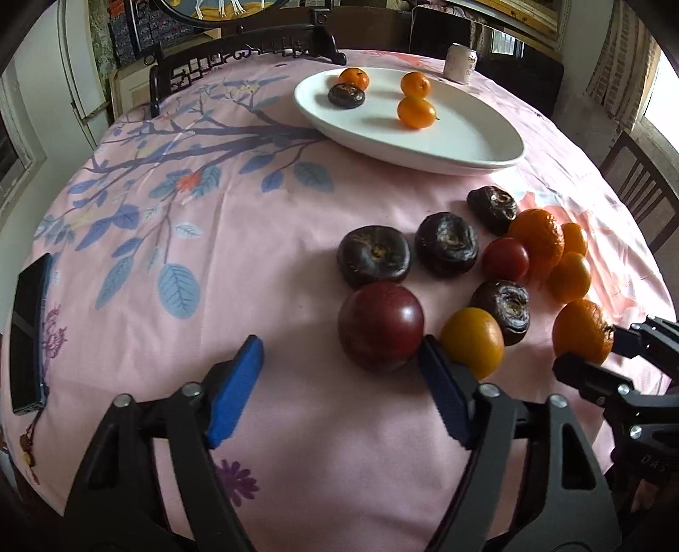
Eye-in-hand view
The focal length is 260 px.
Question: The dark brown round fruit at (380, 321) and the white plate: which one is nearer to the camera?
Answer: dark brown round fruit

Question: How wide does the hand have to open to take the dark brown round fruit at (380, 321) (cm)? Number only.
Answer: 3.6

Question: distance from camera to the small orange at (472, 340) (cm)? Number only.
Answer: 10.0

